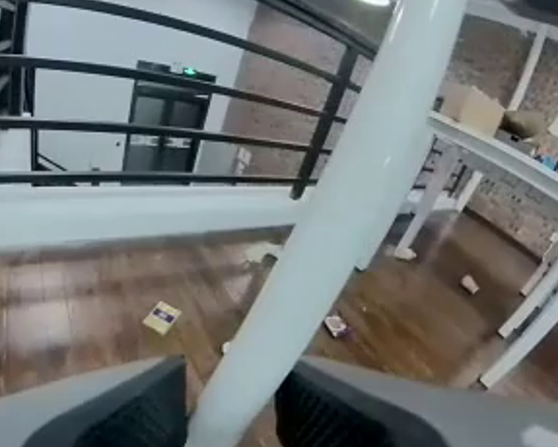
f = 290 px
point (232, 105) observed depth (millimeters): 6948
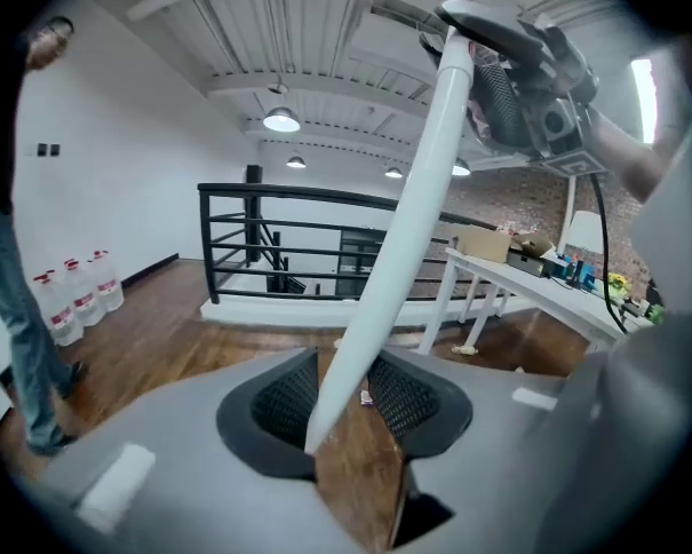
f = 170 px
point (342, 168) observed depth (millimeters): 5496
